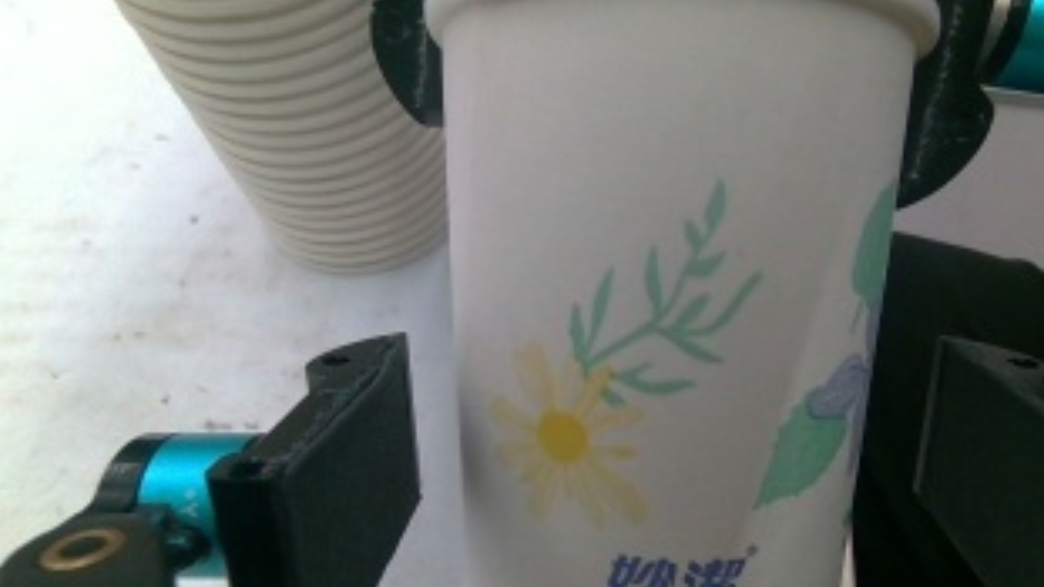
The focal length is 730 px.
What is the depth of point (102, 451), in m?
0.207
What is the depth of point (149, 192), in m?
0.254
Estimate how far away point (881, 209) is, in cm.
9.1
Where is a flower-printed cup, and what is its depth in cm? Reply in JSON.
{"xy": [666, 357], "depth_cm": 7.3}
